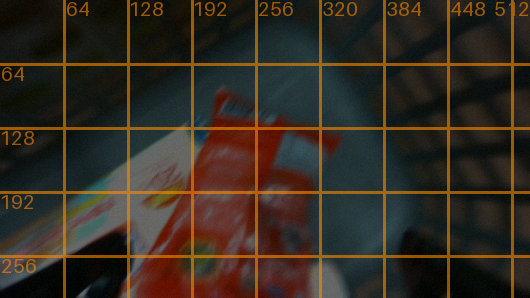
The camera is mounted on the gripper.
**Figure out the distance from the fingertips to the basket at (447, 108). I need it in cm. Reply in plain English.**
13.8 centimetres.

